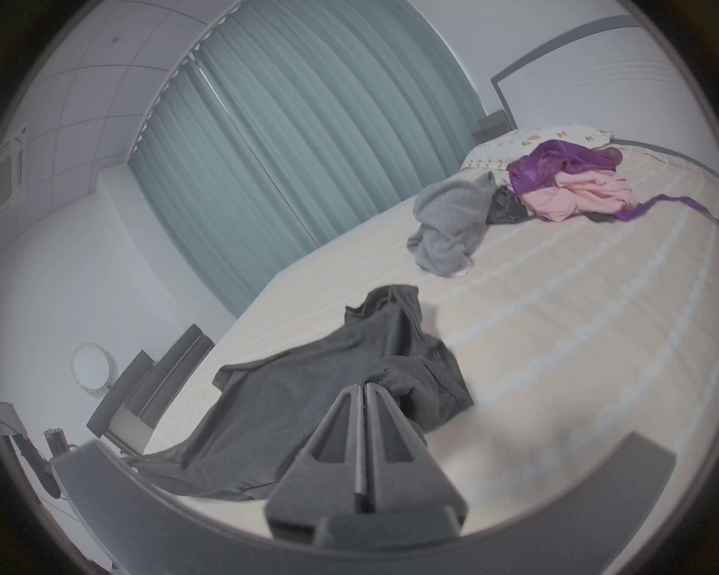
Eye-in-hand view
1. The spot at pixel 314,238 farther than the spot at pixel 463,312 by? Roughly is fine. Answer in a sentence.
The difference in camera distance, the spot at pixel 314,238 minus the spot at pixel 463,312, is 140 cm.
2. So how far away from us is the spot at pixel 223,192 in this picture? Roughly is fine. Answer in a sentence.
The distance from the camera to the spot at pixel 223,192 is 146 cm.
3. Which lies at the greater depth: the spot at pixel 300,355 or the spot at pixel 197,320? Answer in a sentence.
Out of the spot at pixel 300,355 and the spot at pixel 197,320, the one further from the camera is the spot at pixel 197,320.
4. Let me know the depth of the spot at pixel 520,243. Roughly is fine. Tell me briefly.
The depth of the spot at pixel 520,243 is 26 cm.
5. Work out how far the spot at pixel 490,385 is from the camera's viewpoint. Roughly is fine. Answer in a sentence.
The spot at pixel 490,385 is at a depth of 15 cm.
